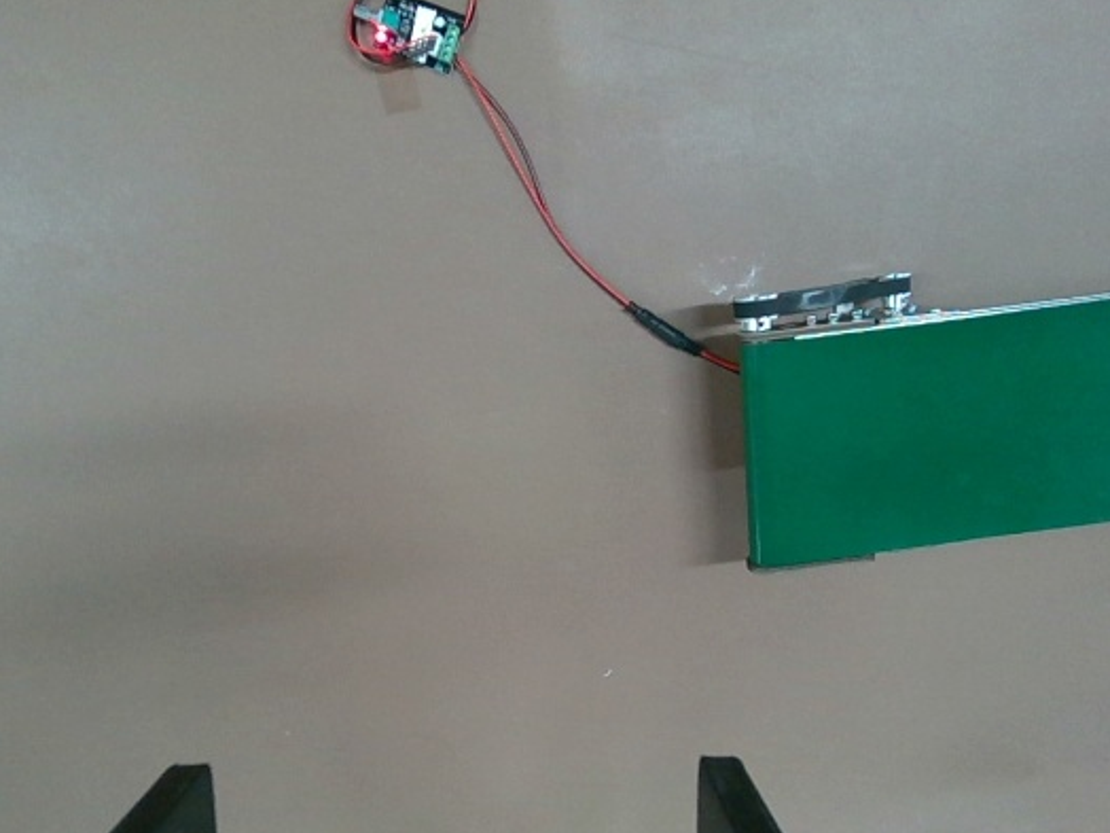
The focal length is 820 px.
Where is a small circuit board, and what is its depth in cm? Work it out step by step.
Pixel: (428, 30)
Edge pixels: (380, 18), (458, 46)
Span in the image = √((458 - 380)² + (46 - 18)²) = 83 px
True span ≈ 4.9 cm
Depth = focal length · true span / span in the image = 820 · 4.9 / 83 = 48.4 cm
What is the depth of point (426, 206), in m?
0.534
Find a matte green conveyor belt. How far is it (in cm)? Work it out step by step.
Pixel: (933, 429)
Edge pixels: (952, 314), (982, 537)
Span in the image = √((982 - 952)² + (537 - 314)²) = 225 px
True span ≈ 14.7 cm
Depth = focal length · true span / span in the image = 820 · 14.7 / 225 = 53.6 cm
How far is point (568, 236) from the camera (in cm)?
54.3
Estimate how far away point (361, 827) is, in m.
0.660
